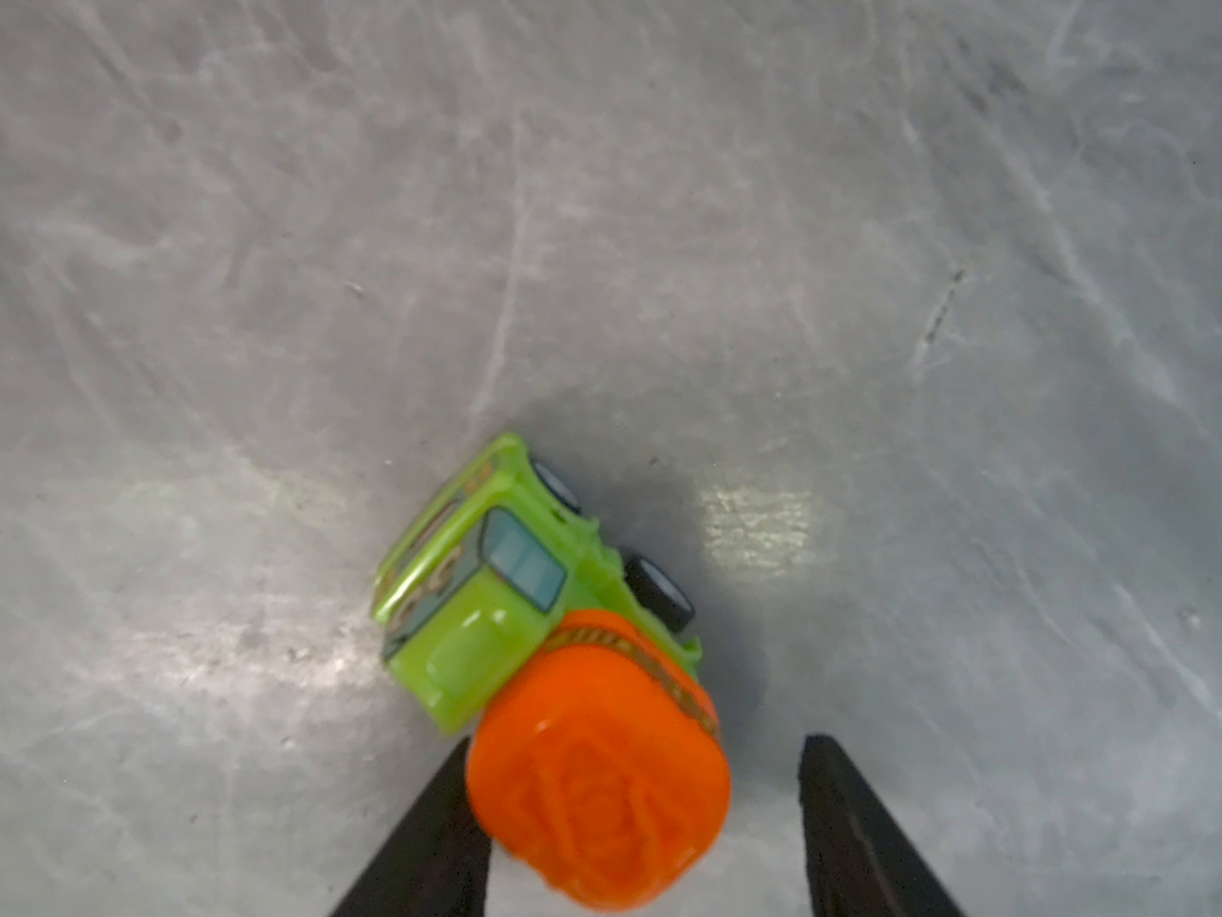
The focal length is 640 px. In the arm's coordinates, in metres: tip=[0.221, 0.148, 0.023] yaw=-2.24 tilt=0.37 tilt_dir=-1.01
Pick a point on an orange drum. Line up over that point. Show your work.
Orange drum: pixel (601, 777)
Going straight down, the gripper lands at: (638, 769)
Gap right in the picture ≈ -0.007 m
Gap up in the picture ≈ 0.015 m
Picture right, in the arm's axes = (cos(yaw), sin(yaw)) = (cos(-2.24), sin(-2.24)) = (-0.620, -0.784)
Picture up, in the arm's axes = (-sin(yaw), cos(yaw)) = (0.784, -0.620)
Move = gap right × picture right + gap up × picture up = -0.007 × (-0.620, -0.784) + 0.015 × (0.784, -0.620) = (0.016, -0.004) m
New position = tip + move = (0.221, 0.148) + (0.016, -0.004) = (0.237, 0.144) m
Length of the move = √(0.016² + (-0.004)²) = 0.016 m
Already lined up (within 0.02 m)? 0.016 < 0.02, so yes
